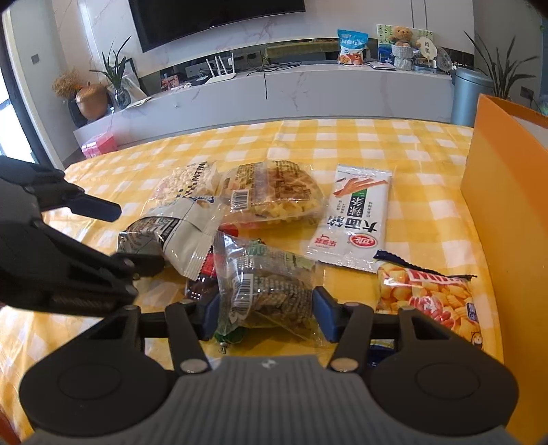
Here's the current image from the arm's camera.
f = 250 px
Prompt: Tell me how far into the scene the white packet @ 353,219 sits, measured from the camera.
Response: ~218mm.

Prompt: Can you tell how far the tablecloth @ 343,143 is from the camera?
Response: ~337mm.

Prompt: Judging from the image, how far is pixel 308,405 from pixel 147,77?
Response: ~2389mm.

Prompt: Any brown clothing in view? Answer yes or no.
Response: No.

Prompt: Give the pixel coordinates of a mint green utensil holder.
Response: I can't see the mint green utensil holder here.

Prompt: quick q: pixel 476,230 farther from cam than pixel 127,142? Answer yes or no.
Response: No.

